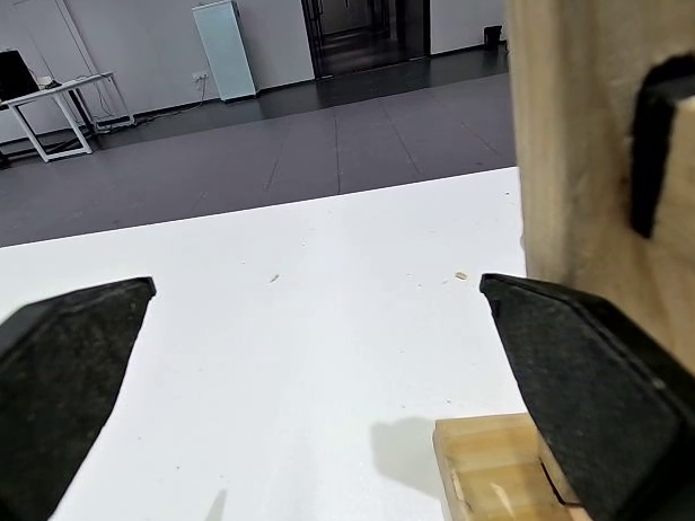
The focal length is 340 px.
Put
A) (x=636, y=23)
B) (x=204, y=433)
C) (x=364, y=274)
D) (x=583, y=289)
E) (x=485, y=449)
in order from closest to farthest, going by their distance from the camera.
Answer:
(x=636, y=23)
(x=583, y=289)
(x=485, y=449)
(x=204, y=433)
(x=364, y=274)

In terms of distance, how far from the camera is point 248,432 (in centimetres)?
17.0

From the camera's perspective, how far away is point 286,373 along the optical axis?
7.73 inches

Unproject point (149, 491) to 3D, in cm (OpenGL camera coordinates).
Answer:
(-9.2, -10.7, -15.2)

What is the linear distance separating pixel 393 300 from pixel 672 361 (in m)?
0.18

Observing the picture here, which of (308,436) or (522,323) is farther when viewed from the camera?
(308,436)

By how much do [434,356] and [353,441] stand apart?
0.06 meters

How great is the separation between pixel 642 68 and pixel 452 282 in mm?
180

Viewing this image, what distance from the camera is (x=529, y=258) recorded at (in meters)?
0.09

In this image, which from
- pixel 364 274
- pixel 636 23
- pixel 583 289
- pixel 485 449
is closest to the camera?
pixel 636 23

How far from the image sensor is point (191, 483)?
0.15m

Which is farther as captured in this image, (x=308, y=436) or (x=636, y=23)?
(x=308, y=436)

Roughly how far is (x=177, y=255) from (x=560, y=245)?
1.047ft

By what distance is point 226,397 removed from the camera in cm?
18.8

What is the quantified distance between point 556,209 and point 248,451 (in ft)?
0.54

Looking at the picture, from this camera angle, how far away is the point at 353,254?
0.933 ft

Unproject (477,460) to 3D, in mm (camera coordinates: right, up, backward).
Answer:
(49, -76, -128)

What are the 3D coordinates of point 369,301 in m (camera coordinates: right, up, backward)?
(0.015, -0.028, -0.235)

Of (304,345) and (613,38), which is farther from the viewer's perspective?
(304,345)

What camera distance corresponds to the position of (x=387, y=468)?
0.483ft

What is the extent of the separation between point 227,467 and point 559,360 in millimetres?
154

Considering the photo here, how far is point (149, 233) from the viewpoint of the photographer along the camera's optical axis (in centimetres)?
36.4

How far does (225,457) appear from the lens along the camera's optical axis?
161 millimetres
